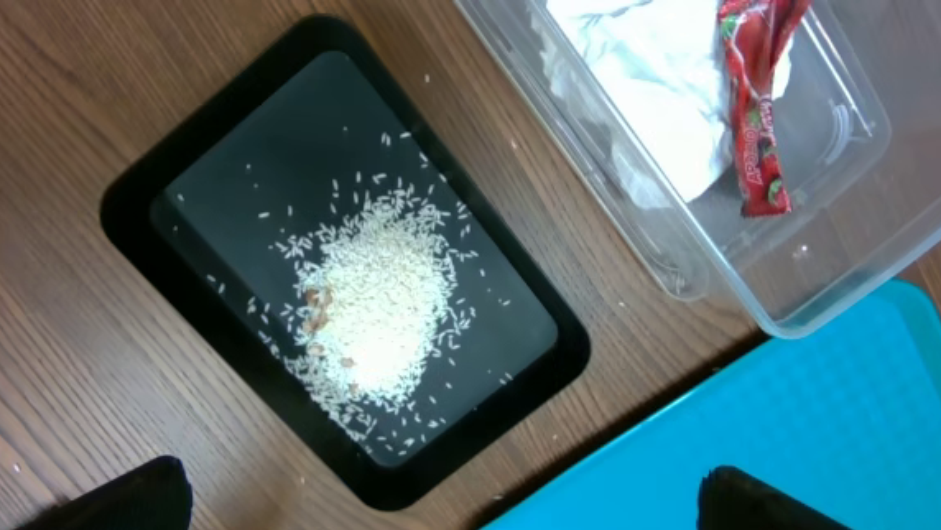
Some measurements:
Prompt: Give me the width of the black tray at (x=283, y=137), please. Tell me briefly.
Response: The real width of the black tray at (x=283, y=137) is roughly 8.1 inches.

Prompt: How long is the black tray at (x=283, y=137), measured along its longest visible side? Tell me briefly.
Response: Physically, the black tray at (x=283, y=137) is about 11.6 inches in length.

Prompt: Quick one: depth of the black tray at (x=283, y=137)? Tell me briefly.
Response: The range from the camera to the black tray at (x=283, y=137) is 13.5 inches.

